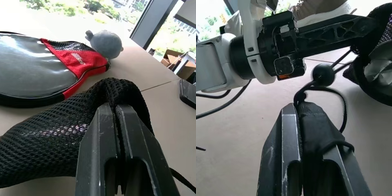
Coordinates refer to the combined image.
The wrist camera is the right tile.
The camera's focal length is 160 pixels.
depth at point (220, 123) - 32 cm.
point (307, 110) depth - 8 cm.
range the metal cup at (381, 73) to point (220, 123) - 30 cm.
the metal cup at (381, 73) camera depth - 20 cm.
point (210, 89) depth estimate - 16 cm.
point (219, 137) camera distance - 29 cm.
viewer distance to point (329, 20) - 13 cm.
